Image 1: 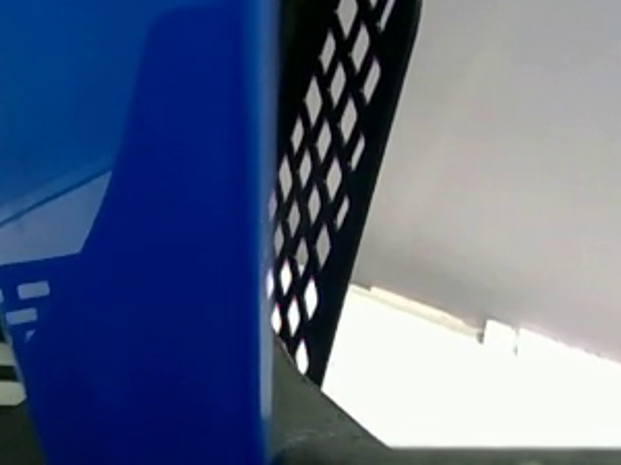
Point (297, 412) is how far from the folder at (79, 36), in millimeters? 60 mm
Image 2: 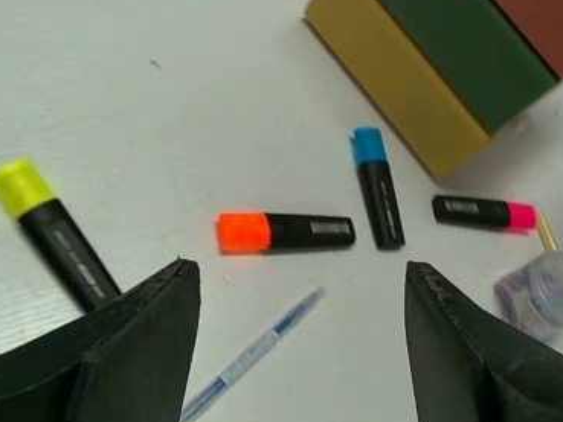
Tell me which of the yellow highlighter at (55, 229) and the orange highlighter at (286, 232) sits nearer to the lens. The yellow highlighter
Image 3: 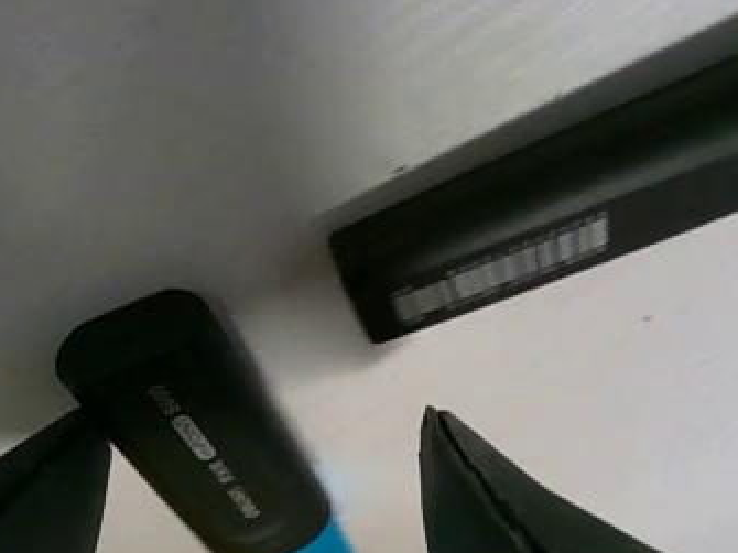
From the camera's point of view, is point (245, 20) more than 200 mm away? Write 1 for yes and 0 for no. 0
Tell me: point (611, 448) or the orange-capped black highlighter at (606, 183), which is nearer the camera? The orange-capped black highlighter at (606, 183)
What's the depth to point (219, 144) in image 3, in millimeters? 109 mm
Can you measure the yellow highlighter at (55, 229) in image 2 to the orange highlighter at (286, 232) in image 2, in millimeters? 150 mm
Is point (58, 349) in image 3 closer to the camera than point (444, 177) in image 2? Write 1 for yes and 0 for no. 1
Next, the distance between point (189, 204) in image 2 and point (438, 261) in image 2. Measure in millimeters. 208 mm
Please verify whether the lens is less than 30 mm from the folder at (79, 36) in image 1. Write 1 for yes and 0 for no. 0
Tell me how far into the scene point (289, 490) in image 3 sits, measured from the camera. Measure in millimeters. 155 mm
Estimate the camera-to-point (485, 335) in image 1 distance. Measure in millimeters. 544 mm
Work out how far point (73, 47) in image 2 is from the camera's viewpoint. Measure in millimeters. 444 mm
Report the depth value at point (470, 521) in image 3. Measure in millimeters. 106 mm
